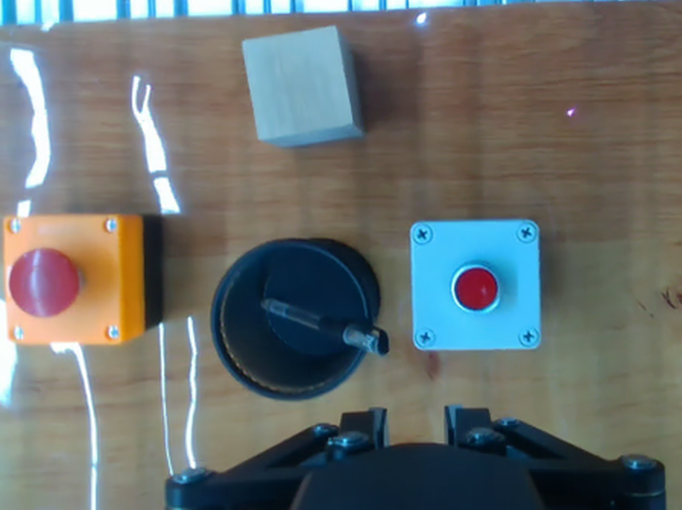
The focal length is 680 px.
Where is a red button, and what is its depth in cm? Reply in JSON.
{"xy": [44, 275], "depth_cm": 38.8}
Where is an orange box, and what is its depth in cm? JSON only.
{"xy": [97, 239], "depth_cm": 41.1}
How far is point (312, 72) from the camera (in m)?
0.41
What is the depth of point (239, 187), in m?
0.47
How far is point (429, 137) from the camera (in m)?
0.47
